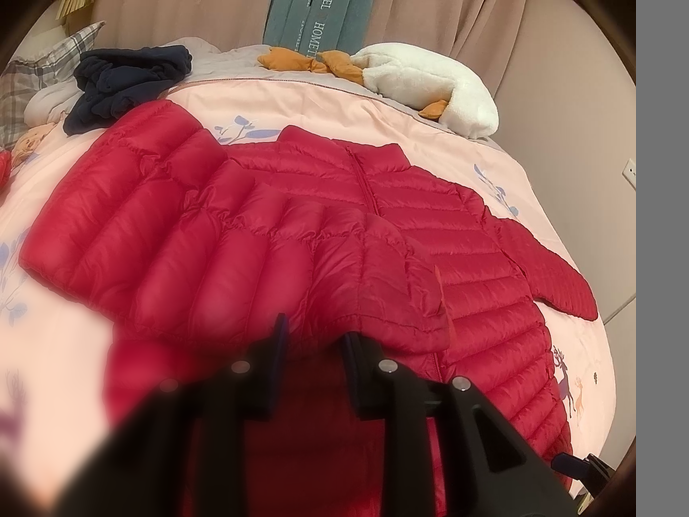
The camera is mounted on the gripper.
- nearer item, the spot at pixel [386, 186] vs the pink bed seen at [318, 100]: the spot at pixel [386, 186]
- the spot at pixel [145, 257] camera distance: 112 millimetres
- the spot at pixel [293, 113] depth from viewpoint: 418 millimetres
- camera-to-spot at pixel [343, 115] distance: 434 millimetres
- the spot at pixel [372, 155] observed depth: 310 millimetres
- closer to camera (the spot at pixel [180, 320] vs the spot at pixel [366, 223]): the spot at pixel [180, 320]
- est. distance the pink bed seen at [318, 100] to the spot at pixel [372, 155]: 217 millimetres
